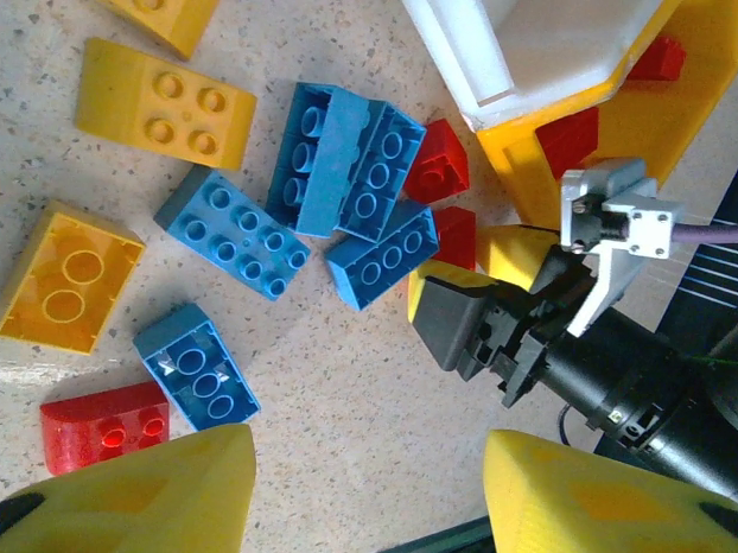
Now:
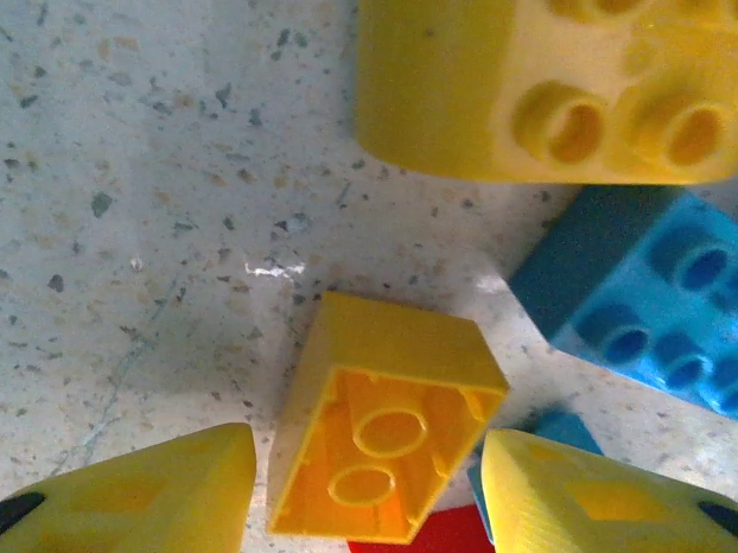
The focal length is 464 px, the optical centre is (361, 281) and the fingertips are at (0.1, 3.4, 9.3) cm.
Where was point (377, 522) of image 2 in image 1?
[71, 337]
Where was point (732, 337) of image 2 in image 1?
[248, 244]
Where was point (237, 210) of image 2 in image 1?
[3, 148]
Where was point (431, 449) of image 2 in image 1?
[106, 284]
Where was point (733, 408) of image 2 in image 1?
[254, 277]
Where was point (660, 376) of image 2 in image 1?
[216, 253]
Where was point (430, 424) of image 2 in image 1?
[105, 264]
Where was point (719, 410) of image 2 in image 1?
[246, 276]
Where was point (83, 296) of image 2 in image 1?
out of view
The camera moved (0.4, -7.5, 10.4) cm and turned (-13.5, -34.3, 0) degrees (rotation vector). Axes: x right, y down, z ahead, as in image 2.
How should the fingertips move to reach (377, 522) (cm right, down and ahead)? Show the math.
In image 1: (71, 337)
Lens distortion: small
Without the rotation = (71, 337) rotated by (13.5, 34.3, 0) degrees = (381, 224)
Shift in y = 224 - 522 = -298 px
Pixels from centre = 224 - 281 = -57 px
Depth = (focal length · move down - pixels from centre · move ahead) / shift = (464 · (-7.5) - (-57) · 10.4) / (-298) = (-3480 - (-592.8)) / (-298) = -2887.2 / (-298) = 9.7 cm
Right of the camera = (x - centre x) · depth / focal length = (377 - 361) · 9.7 / 464 = 0.3 cm
Down from the camera = (y - centre y) · depth / focal length = (522 - 281) · 9.7 / 464 = 5.0 cm
Offset = (right, down, depth) - fingertips = (0.3, 5.0, 9.7) - (0.1, 3.4, 9.3) = (0.2, 1.6, 0.4) cm
Would the fingertips close on that exact spot? maybe
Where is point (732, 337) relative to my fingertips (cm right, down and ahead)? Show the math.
In image 1: (248, 244)
Lens distortion: small
Without the rotation = (248, 244) rotated by (13.5, 34.3, 0) degrees = (539, 122)
Shift in y = 122 - 337 = -215 px
Pixels from centre = 122 - 281 = -159 px
Depth = (focal length · move down - pixels from centre · move ahead) / shift = (464 · (-7.5) - (-159) · 10.4) / (-215) = (-3480 - (-1653.6)) / (-215) = -1826.4 / (-215) = 8.5 cm
Right of the camera = (x - centre x) · depth / focal length = (732 - 361) · 8.5 / 464 = 6.8 cm
Down from the camera = (y - centre y) · depth / focal length = (337 - 281) · 8.5 / 464 = 1.0 cm
Offset = (right, down, depth) - fingertips = (6.8, 1.0, 8.5) - (0.1, 3.4, 9.3) = (6.7, -2.4, -0.8) cm
Would the fingertips close on that exact spot? no
